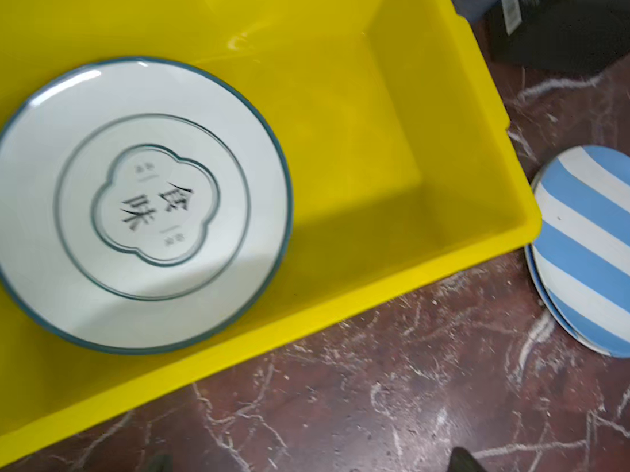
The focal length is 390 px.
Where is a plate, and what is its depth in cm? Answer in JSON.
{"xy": [136, 186], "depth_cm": 28.8}
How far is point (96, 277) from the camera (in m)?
0.27
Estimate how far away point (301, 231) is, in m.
0.33
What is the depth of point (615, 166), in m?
0.42
